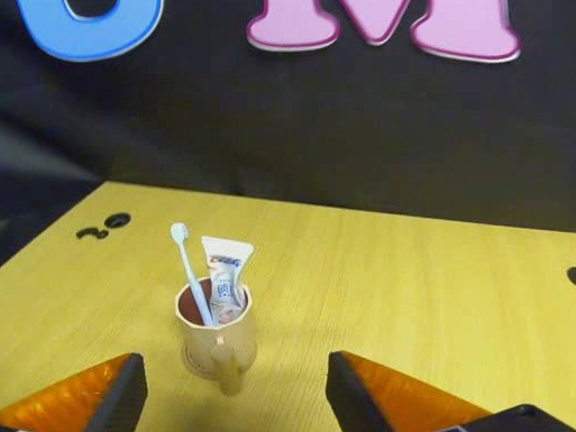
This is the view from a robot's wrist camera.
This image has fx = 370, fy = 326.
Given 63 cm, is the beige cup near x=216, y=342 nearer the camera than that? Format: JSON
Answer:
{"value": true}
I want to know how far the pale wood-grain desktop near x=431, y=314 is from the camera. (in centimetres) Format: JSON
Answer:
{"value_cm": 44.6}
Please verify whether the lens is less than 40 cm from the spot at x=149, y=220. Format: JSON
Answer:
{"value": false}
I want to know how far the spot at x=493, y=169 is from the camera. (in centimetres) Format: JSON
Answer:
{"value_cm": 50.7}
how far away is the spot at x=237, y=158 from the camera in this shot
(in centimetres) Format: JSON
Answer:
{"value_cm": 60.3}
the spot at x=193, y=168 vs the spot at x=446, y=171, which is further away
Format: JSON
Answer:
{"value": "spot at x=193, y=168"}
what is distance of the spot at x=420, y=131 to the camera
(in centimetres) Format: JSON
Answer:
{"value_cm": 49.7}
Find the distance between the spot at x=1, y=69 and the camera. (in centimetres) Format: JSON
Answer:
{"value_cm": 48.4}
